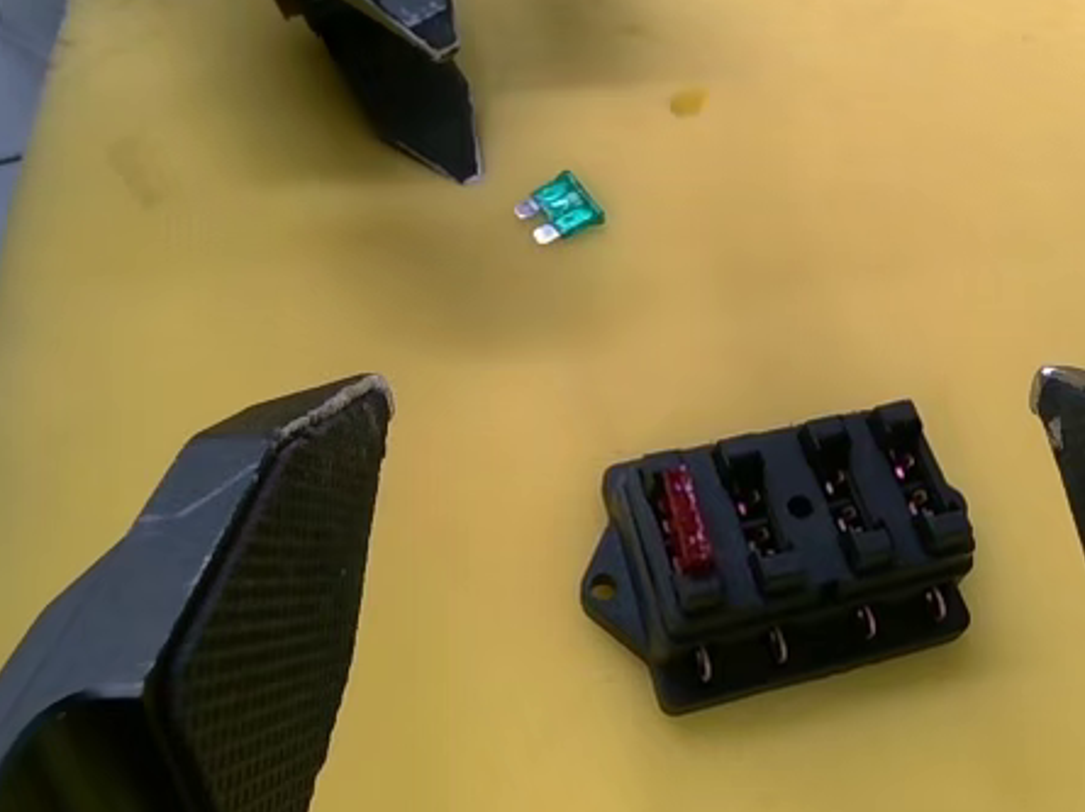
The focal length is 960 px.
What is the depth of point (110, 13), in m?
0.290
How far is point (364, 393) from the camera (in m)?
0.100
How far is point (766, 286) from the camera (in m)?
0.241
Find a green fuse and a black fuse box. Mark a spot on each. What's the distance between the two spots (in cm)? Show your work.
Green fuse: at (569, 210), depth ≈ 25.1 cm
Black fuse box: at (764, 562), depth ≈ 16.7 cm
Gap in the image plane ≈ 8.2 cm
Depth gap = 25.1 − 16.7 = 8.4 cm
Distance = √(gap in the image plane² + depth gap²) = √(8.2² + 8.4²) = 11.7 cm
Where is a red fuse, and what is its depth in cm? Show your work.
Location: (688, 540)
Edge pixels: (669, 472), (697, 573)
Size in pixels = √((697 − 669)² + (573 − 472)²) = 105 px
True size ≈ 1.9 cm
Depth = focal length × true size / size in pixels = 960 × 1.9 / 105 = 17.4 cm
